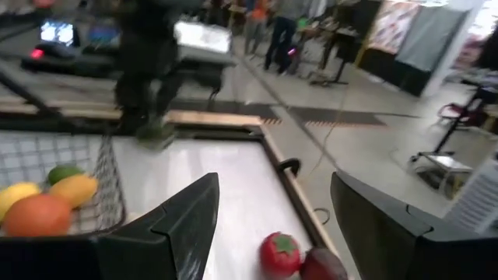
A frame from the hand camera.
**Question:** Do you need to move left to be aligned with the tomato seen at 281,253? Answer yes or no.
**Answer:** No.

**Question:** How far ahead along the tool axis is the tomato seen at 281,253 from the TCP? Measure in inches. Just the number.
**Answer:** 8.2

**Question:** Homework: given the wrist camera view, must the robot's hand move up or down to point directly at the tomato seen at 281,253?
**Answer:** down

